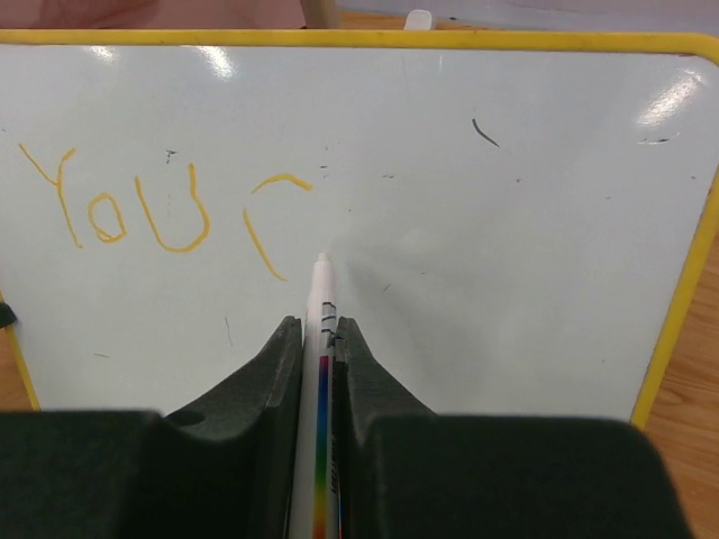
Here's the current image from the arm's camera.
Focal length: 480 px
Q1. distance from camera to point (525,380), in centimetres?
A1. 20.2

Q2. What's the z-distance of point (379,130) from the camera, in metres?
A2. 0.181

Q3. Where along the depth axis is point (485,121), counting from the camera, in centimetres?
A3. 17.1

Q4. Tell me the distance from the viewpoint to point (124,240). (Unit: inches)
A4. 9.2

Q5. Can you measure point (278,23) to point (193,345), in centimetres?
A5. 45.8

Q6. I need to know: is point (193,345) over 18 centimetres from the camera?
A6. yes

